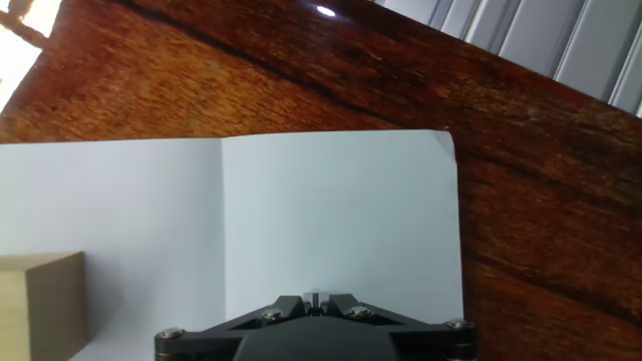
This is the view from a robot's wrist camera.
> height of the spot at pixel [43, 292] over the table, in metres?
approx. 0.044m
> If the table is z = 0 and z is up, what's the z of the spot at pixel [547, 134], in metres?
approx. 0.000m
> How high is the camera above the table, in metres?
approx. 0.286m
